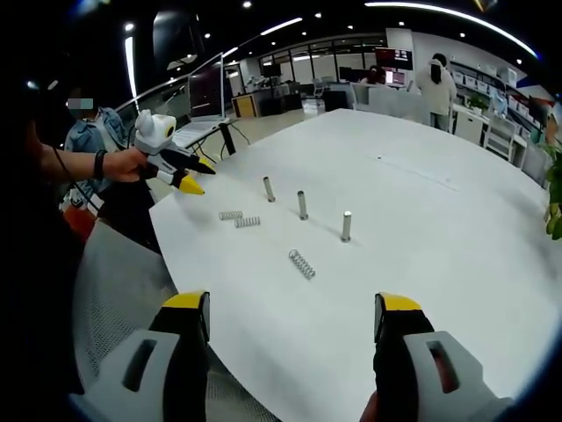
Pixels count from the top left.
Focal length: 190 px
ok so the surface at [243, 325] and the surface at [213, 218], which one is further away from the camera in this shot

The surface at [213, 218].

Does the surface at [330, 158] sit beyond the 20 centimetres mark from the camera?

Yes.

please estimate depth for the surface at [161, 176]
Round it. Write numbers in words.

Twenty-seven centimetres.

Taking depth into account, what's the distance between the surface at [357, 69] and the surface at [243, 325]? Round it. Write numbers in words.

Six hundred sixty-six centimetres.

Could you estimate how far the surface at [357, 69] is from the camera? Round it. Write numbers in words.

Four hundred twenty-six centimetres.

